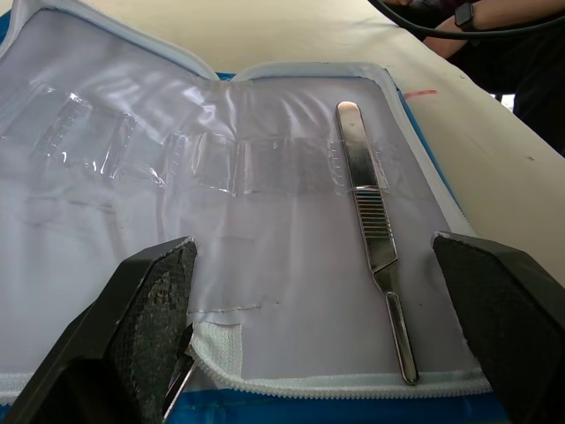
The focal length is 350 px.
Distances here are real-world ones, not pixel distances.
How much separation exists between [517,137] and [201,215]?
16.0cm

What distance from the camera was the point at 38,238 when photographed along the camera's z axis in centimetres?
10.7

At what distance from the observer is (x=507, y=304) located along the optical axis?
0.067 meters

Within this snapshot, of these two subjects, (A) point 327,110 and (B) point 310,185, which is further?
(A) point 327,110

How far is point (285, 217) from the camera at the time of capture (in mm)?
120

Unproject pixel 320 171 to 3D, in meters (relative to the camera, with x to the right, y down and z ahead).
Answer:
(0.014, -0.016, 0.137)

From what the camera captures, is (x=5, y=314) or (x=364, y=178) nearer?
(x=5, y=314)

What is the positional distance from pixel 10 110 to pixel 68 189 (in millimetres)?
45

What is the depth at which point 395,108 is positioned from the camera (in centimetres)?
17.3

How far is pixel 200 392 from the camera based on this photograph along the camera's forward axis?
0.080m

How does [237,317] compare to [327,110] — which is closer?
[237,317]

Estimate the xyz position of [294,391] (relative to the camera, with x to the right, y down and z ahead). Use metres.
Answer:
(0.003, 0.042, 0.082)

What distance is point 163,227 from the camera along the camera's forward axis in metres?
0.114

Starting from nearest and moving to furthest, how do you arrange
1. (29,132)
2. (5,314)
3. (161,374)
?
(161,374)
(5,314)
(29,132)

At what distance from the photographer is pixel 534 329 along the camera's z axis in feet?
0.199

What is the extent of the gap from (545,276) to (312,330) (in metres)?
0.053

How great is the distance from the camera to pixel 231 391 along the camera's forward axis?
8.1cm

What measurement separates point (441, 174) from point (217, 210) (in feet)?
0.294

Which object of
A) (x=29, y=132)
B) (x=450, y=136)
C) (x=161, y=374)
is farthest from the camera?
(x=450, y=136)

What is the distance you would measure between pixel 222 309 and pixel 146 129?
9.1 cm

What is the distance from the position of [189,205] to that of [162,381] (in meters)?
0.064

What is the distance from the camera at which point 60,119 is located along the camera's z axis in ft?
0.454

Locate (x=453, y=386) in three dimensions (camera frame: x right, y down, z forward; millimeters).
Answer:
(40, 41, 82)
